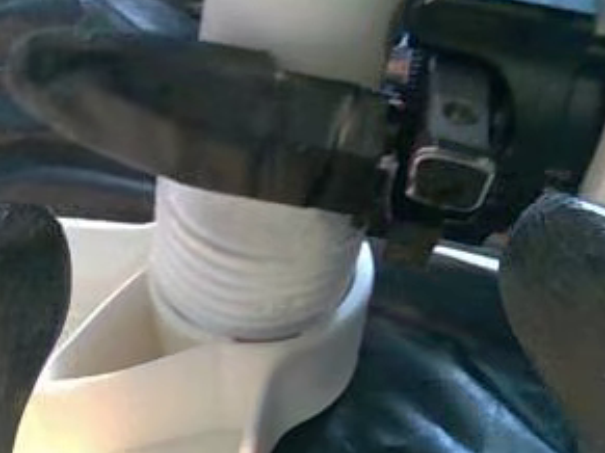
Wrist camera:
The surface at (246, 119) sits 12.4 centimeters from the camera.
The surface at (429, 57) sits 13.4 centimeters from the camera.
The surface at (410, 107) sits 13.3 centimeters from the camera.
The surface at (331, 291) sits 18.0 centimeters from the camera.
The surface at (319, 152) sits 12.6 centimeters from the camera.
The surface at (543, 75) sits 13.2 centimeters from the camera.
